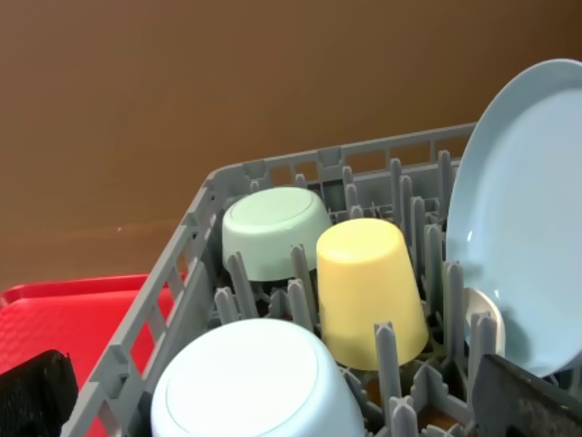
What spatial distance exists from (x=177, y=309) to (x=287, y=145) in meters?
0.335

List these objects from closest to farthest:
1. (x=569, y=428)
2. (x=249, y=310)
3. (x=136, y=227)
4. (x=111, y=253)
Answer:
(x=569, y=428)
(x=249, y=310)
(x=111, y=253)
(x=136, y=227)

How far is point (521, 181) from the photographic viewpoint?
0.990 ft

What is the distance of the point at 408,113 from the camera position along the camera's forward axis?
1.880 feet

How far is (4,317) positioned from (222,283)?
0.291 m

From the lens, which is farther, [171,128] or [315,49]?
[171,128]

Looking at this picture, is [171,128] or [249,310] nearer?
[249,310]

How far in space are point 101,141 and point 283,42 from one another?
1.028ft

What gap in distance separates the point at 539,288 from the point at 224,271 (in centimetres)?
28.2

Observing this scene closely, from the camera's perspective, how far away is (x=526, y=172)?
29.7 centimetres

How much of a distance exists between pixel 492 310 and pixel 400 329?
5.9cm

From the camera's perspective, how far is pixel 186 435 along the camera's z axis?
7.67 inches

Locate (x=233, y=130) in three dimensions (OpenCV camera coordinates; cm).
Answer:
(-8.3, -12.7, 60.7)

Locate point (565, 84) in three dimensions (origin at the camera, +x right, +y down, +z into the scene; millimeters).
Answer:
(163, -80, 259)

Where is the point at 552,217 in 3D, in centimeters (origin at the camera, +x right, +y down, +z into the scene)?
(16.0, 0.0, 26.7)

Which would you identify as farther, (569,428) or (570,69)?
(570,69)

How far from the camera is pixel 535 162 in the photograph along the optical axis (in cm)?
28.7

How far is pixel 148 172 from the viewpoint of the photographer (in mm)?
648

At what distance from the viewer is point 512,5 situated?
50.4 cm

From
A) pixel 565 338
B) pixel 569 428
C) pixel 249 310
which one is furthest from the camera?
pixel 249 310

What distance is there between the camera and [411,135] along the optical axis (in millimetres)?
507

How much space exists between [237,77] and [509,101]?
373mm

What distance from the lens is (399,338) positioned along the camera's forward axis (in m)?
0.282
